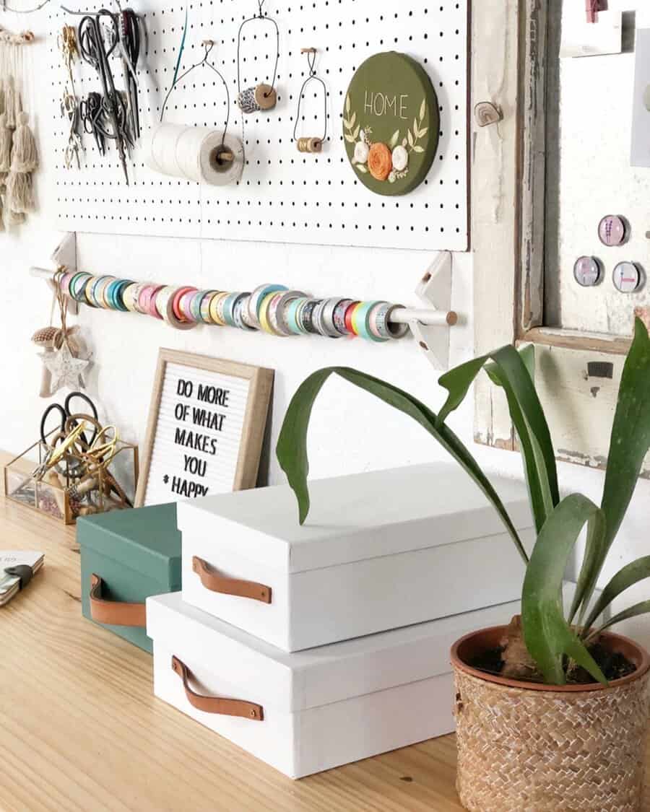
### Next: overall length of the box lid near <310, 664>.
The estimated length of the box lid near <310, 664> is 38 cm.

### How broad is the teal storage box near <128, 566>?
The span of the teal storage box near <128, 566> from edge to edge is 16 cm.

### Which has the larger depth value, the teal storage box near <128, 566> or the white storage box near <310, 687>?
Of the teal storage box near <128, 566> and the white storage box near <310, 687>, the one with the larger depth is the teal storage box.

